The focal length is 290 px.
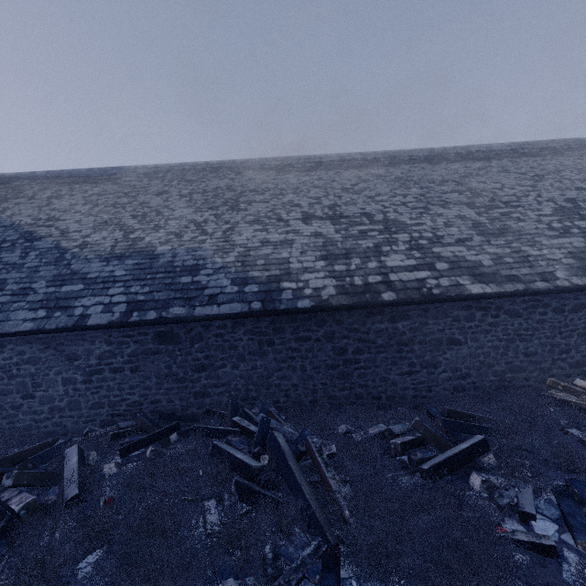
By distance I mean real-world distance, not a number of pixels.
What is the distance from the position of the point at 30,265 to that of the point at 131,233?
2.77 m

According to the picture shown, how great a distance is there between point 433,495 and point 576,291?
6.40 meters

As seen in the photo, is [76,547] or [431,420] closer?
[76,547]

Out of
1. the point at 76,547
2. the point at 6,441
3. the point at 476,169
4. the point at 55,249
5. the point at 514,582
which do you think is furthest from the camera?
the point at 476,169

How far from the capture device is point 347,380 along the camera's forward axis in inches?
284

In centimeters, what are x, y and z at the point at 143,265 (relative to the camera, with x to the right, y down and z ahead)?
(-418, -75, 817)

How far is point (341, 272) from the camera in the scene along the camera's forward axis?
7730 mm

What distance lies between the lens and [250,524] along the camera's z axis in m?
4.06

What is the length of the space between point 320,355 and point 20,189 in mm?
13676

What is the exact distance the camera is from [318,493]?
4477 millimetres

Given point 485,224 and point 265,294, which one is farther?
point 485,224

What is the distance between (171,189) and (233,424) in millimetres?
9300

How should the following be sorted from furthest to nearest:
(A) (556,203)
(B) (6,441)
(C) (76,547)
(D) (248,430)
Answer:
1. (A) (556,203)
2. (B) (6,441)
3. (D) (248,430)
4. (C) (76,547)

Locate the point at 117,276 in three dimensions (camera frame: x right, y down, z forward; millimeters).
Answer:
(-4724, -432, 7895)

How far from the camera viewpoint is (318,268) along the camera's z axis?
7.86 m

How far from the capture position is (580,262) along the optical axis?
7.70 m

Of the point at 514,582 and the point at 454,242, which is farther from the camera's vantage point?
the point at 454,242

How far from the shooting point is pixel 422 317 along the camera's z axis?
7211 millimetres

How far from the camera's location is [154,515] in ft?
13.4

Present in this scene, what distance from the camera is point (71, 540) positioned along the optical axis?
389 centimetres

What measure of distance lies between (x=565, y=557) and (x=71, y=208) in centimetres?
1456

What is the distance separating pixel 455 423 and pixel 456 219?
6.62 m

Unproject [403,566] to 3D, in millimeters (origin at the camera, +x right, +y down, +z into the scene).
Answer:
(1161, 2875, 3082)
